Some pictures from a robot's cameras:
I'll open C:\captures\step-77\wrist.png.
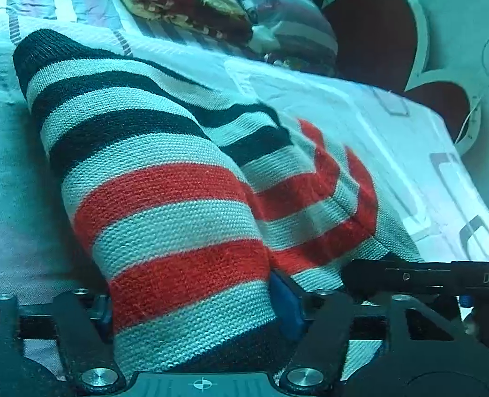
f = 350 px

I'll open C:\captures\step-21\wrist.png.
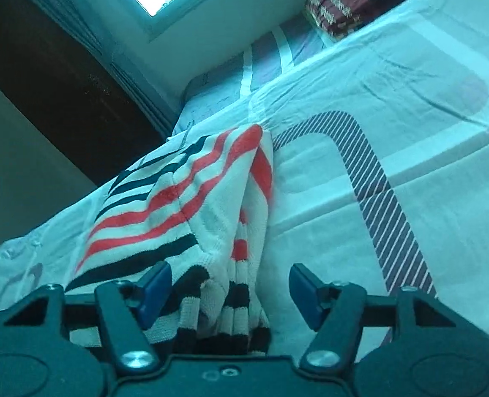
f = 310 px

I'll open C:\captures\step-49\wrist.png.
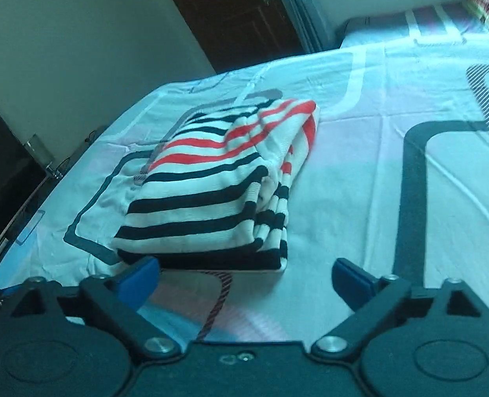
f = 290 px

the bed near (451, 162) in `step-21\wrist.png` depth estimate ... 16.5 cm
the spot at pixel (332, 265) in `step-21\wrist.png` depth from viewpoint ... 17.9 cm
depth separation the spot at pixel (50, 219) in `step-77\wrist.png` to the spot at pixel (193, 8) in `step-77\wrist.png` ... 90.6 cm
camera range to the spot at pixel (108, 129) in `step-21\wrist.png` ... 207.6 cm
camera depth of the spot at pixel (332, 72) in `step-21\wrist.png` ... 32.1 cm
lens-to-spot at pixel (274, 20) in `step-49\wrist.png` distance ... 181.0 cm
